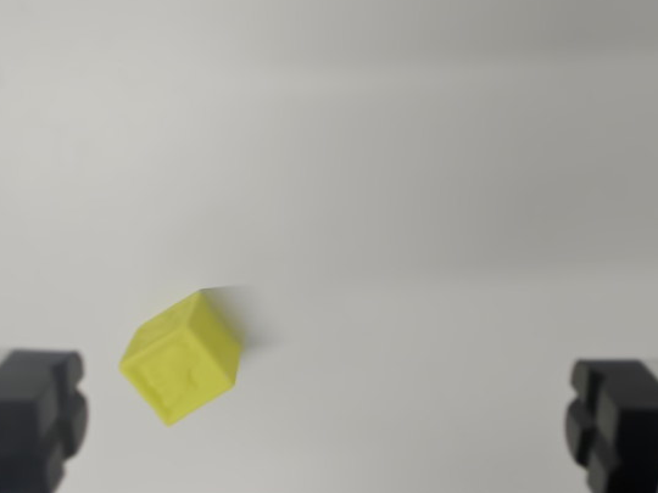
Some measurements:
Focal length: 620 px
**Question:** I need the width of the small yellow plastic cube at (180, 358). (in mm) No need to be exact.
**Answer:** 78 mm

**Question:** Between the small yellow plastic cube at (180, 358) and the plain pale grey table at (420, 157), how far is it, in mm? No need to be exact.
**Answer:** 207 mm

